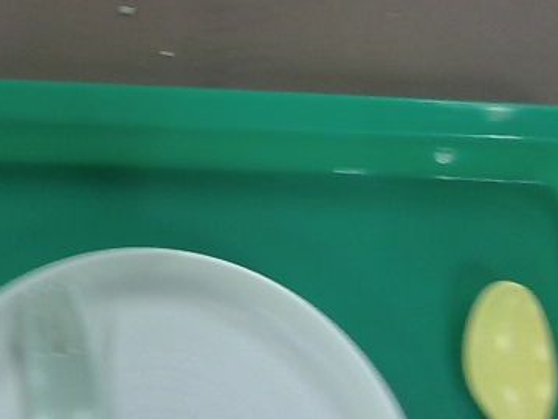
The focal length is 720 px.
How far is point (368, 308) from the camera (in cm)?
27.9
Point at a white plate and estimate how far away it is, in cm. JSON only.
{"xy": [236, 391], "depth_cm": 26.4}
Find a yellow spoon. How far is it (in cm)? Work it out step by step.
Location: (509, 354)
Edge pixels: (468, 387), (557, 387)
Size in pixels = 557 - 468 = 89 px
Physical size ≈ 3.3 cm
Depth = focal length · physical size / size in pixels = 720 · 3.3 / 89 = 26.7 cm
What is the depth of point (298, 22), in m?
0.298
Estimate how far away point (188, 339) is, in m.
0.266
